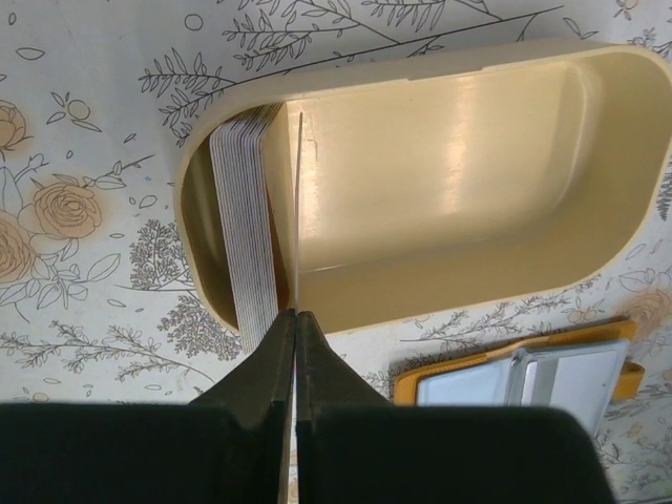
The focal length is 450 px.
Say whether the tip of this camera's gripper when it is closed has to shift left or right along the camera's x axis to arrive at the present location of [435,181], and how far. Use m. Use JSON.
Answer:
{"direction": "right", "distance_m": 0.058}

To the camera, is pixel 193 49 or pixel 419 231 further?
pixel 419 231

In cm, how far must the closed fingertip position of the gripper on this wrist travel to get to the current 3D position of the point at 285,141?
7.1

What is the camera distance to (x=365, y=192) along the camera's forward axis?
207 millimetres

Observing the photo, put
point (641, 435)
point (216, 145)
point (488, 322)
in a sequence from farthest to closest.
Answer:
1. point (641, 435)
2. point (488, 322)
3. point (216, 145)

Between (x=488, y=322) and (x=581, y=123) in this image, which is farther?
(x=488, y=322)

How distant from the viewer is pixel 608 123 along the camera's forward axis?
0.669 ft

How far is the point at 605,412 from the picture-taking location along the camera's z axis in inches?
13.79

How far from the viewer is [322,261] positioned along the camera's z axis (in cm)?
22.0

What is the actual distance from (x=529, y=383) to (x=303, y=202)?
0.637 ft

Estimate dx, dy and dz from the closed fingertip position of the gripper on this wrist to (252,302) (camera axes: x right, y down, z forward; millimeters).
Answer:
(-17, -2, 10)

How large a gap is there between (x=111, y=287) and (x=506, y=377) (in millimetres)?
236

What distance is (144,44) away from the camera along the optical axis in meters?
0.16

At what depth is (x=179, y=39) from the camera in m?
0.16

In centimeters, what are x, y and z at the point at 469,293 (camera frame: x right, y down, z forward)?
(6.0, 1.9, 20.9)

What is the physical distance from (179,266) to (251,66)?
3.77 inches

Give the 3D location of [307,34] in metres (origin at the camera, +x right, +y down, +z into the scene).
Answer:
(-0.011, -0.083, 0.172)

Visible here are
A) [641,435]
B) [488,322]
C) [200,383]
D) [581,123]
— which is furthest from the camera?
[641,435]

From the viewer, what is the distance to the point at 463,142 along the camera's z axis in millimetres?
205

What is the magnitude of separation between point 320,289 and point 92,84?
126mm

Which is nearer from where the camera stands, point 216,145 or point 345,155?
point 216,145

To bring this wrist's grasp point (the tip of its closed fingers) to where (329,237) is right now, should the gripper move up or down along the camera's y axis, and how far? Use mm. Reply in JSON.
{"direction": "up", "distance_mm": 27}

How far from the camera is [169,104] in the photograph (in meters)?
0.17

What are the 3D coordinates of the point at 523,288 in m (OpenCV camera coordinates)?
(0.084, 0.016, 0.208)

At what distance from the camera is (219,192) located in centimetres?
13.8

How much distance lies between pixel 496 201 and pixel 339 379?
0.544 ft

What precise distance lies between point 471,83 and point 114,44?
0.14 metres
